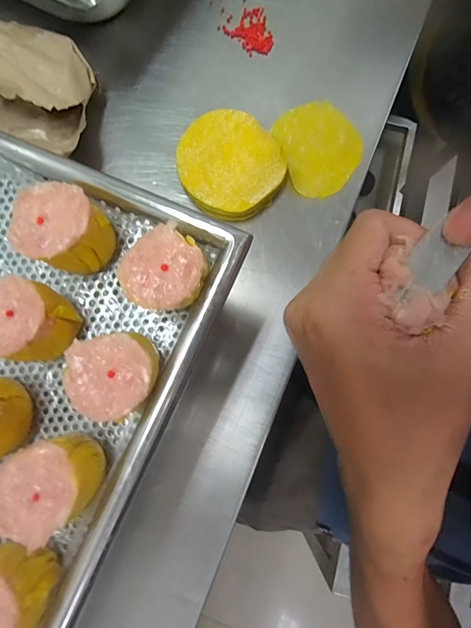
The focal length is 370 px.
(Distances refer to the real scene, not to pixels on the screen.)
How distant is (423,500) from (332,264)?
11.0 cm

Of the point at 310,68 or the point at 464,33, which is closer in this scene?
the point at 464,33

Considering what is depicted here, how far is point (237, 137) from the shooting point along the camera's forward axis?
267mm

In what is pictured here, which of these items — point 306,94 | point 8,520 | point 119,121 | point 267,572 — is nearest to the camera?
point 8,520

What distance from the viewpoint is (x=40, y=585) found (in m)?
0.151

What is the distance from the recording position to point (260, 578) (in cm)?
106.2

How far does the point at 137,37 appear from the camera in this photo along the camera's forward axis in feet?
1.083

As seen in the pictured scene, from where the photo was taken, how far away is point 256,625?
1.021m

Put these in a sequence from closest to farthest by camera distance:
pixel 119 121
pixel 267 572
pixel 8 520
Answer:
pixel 8 520, pixel 119 121, pixel 267 572

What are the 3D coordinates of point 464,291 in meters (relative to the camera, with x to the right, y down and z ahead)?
(0.096, -0.010, 0.154)

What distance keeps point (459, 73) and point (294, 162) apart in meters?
0.419

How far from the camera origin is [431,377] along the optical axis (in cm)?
14.9

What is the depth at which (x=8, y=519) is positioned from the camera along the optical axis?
14.5 cm

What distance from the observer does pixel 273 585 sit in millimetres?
1065

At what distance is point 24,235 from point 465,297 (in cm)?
18.8

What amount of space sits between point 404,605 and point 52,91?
0.371 meters

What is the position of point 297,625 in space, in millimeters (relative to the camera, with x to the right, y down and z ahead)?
(171, 856, 1045)

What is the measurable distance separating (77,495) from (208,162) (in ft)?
0.718

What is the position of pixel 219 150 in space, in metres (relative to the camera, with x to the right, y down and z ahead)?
(-0.012, -0.119, 0.266)

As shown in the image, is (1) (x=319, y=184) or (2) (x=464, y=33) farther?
(2) (x=464, y=33)

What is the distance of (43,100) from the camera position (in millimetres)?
240

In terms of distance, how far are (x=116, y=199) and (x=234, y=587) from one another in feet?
3.857

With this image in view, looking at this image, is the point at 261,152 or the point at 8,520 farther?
the point at 261,152
